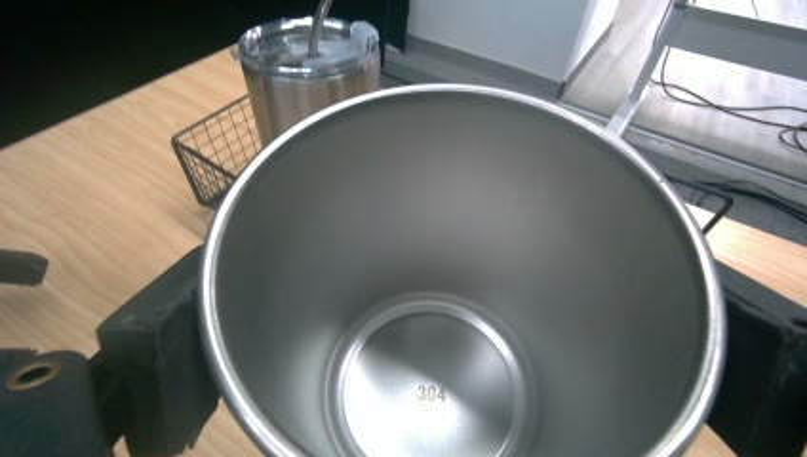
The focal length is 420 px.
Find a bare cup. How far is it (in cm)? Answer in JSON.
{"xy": [457, 286], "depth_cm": 11.4}
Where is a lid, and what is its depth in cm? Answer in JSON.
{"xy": [337, 52], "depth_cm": 25.6}
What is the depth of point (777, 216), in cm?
133.8
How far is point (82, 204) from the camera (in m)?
0.388
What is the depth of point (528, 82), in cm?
178.2
